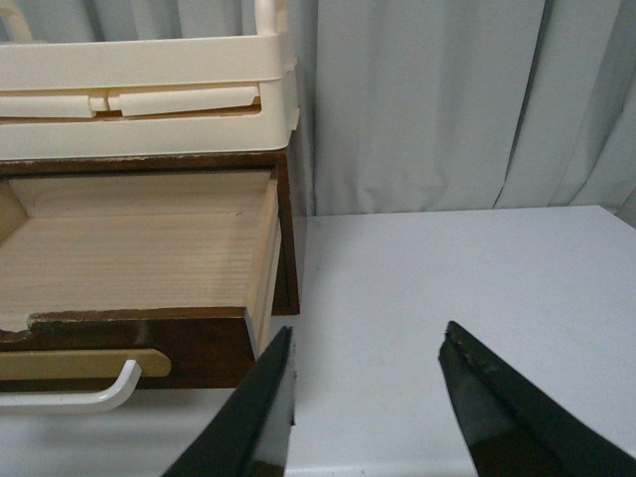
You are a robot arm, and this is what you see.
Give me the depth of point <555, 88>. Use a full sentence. The camera is separated from point <555, 88> by 60.1 cm.
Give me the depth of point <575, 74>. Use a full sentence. The camera is separated from point <575, 74> by 58.9 cm.
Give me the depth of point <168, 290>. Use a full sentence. The camera is separated from point <168, 290> by 36.5 cm.
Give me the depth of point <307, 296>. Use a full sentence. The camera is separated from point <307, 296> by 53.7 cm.
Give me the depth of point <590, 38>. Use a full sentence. The camera is separated from point <590, 38> by 56.2 cm.
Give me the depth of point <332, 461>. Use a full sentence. The camera is separated from point <332, 461> by 34.3 cm.
